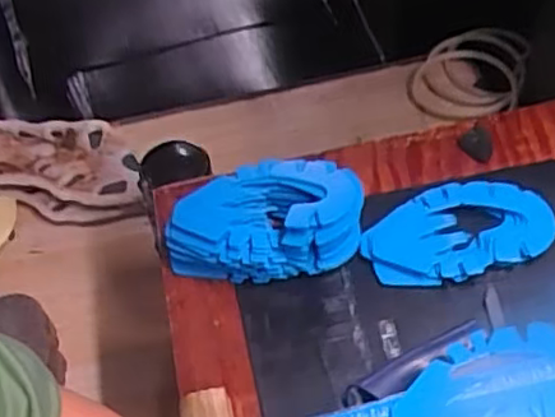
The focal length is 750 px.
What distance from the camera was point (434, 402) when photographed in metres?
0.422

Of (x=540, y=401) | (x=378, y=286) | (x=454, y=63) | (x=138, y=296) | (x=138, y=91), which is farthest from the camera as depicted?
(x=138, y=91)

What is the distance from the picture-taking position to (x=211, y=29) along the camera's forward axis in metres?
1.354

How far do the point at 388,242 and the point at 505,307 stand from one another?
93 millimetres

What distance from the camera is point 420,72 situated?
1050mm

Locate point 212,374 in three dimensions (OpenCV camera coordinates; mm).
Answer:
(-44, 112, 498)

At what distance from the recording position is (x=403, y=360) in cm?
47.8

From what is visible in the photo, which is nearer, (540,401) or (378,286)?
(540,401)

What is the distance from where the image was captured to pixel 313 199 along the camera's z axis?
0.540m

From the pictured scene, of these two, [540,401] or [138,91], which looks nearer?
[540,401]

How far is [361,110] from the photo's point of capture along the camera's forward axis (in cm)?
105.2

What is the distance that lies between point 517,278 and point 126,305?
48.6 cm

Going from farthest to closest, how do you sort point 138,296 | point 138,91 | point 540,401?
point 138,91 → point 138,296 → point 540,401

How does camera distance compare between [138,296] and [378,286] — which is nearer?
[378,286]

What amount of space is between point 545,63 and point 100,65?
743mm

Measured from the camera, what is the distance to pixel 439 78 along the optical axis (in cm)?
105.0

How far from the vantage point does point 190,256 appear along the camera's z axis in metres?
0.545

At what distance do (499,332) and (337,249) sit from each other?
12.9 cm

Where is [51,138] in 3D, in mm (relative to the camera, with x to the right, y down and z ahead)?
(-287, -86, 986)

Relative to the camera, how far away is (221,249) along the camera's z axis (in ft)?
1.729

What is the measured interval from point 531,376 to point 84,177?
645mm

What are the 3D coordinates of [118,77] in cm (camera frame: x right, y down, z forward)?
(-27.5, -22.2, 135.0)

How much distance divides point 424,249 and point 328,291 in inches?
2.89
